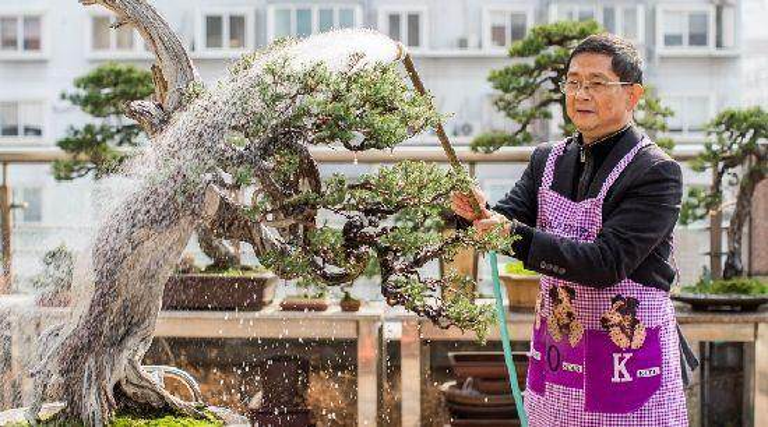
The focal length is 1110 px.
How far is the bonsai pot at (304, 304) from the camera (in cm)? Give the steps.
Edges: (279, 304), (328, 305)
Actual span ≈ 13.8 cm
Span in pixels = √((328 - 279)² + (305 - 304)²) = 49 px
Distance from the camera = focal length × actual span / span in pixels = 1110 × 13.8 / 49 = 312.6 cm
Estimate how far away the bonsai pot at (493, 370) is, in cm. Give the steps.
Edges: (450, 366), (527, 367)
Actual span ≈ 20.7 cm
Span in pixels = √((527 - 450)² + (367 - 366)²) = 77 px
Distance from the camera = focal length × actual span / span in pixels = 1110 × 20.7 / 77 = 298.4 cm
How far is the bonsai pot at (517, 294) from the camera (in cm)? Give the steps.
Edges: (500, 277), (539, 277)
Actual span ≈ 11.1 cm
Span in pixels = 539 - 500 = 39 px
Distance from the camera = focal length × actual span / span in pixels = 1110 × 11.1 / 39 = 315.9 cm
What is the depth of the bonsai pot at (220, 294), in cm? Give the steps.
Edges: (164, 291), (275, 291)
Actual span ≈ 31.0 cm
Span in pixels = 275 - 164 = 111 px
Distance from the camera = focal length × actual span / span in pixels = 1110 × 31.0 / 111 = 310.0 cm
